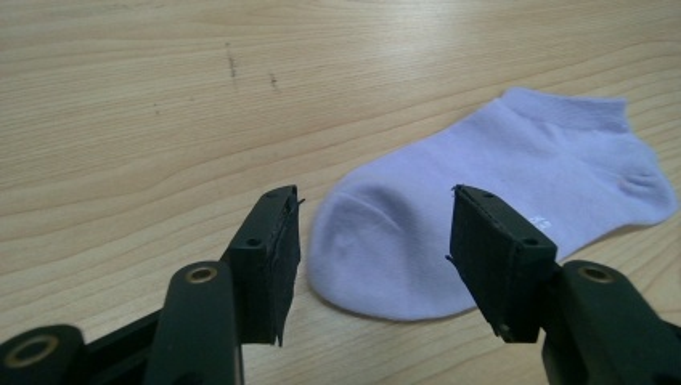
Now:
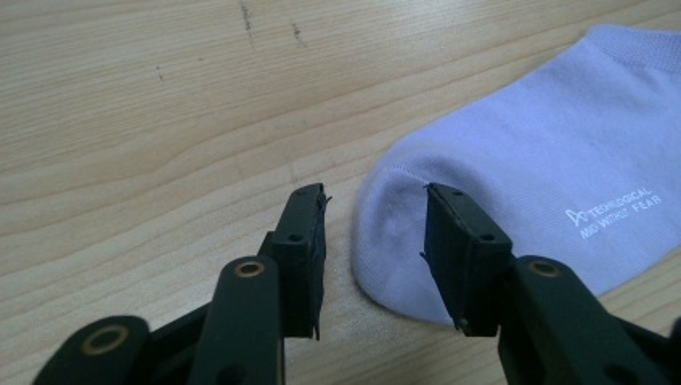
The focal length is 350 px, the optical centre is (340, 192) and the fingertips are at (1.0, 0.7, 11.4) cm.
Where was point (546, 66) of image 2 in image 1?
[469, 118]
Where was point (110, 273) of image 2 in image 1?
[104, 272]
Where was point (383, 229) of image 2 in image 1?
[332, 241]
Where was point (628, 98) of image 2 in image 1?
[530, 145]
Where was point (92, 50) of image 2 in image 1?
[99, 87]
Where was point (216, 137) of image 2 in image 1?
[201, 163]
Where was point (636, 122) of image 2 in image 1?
[536, 164]
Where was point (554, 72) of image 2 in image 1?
[475, 123]
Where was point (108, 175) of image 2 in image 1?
[107, 192]
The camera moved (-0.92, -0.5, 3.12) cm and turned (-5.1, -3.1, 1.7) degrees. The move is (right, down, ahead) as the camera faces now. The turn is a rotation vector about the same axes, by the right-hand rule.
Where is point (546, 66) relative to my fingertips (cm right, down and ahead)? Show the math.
In image 1: (469, 118)
Lens distortion: small
With the camera's turn undone = (469, 118) rotated by (5.1, 3.1, -1.7) degrees = (492, 78)
Shift in x = 492 − 546 = -54 px
Pixels from centre = 492 − 340 = 152 px
Depth = (focal length × move right − pixels from centre × move ahead) ÷ shift = (350 × (-0.92) − 152 × 3.12) ÷ (-54) = (-322 − 474.24) ÷ (-54) = -796.24 ÷ (-54) = 14.7 cm
Right of the camera ≈ 8.8 cm
Down from the camera ≈ -5.4 cm
Offset = (right, down, depth) − fingertips = (8.8, -5.4, 14.7) − (1.0, 0.7, 11.4) = (7.8, -6.1, 3.3) cm
Between the fingers? no
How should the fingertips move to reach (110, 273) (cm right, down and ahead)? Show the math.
In image 1: (104, 272)
Lens distortion: small
With the camera's turn undone = (104, 272) rotated by (5.1, 3.1, -1.7) degrees = (136, 244)
Shift in y = 244 − 273 = -29 px
Pixels from centre = 244 − 192 = 52 px
Depth = (focal length × move down − pixels from centre × move ahead) ÷ shift = (350 × (-0.5) − 52 × 3.12) ÷ (-29) = (-175 − 162.24) ÷ (-29) = -337.24 ÷ (-29) = 11.6 cm
Right of the camera = (x − centre x) × depth ÷ focal length = (110 − 340) × 11.6 ÷ 350 = -7.6 cm
Down from the camera = (y − centre y) × depth ÷ focal length = (273 − 192) × 11.6 ÷ 350 = 2.7 cm
Offset = (right, down, depth) − fingertips = (-7.6, 2.7, 11.6) − (1.0, 0.7, 11.4) = (-8.6, 2.0, 0.2) cm
Between the fingers? no
